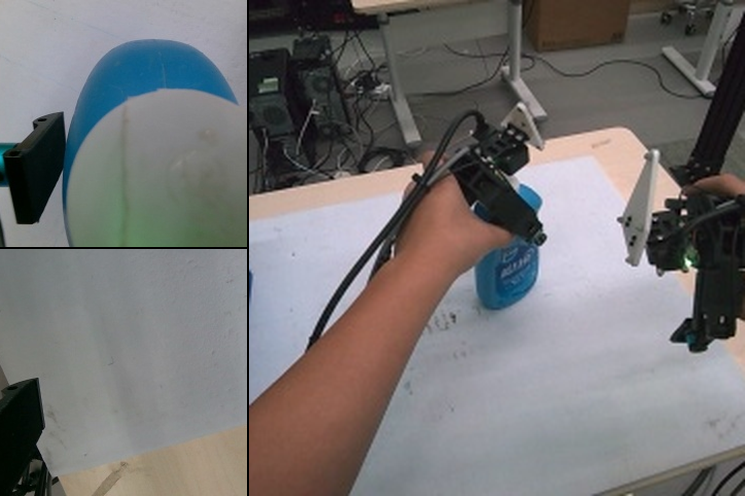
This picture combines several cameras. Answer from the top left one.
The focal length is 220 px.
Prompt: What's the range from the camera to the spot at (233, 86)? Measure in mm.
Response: Somewhere near 228 mm.

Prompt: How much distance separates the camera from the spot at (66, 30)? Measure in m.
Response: That's 0.246 m.

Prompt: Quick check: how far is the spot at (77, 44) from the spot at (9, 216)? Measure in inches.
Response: Somewhere around 7.4 in.

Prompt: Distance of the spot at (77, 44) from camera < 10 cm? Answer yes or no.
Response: no

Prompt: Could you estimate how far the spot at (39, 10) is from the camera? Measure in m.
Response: It's roughly 0.252 m from the lens.

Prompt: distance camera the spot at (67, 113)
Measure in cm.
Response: That's 22.9 cm.

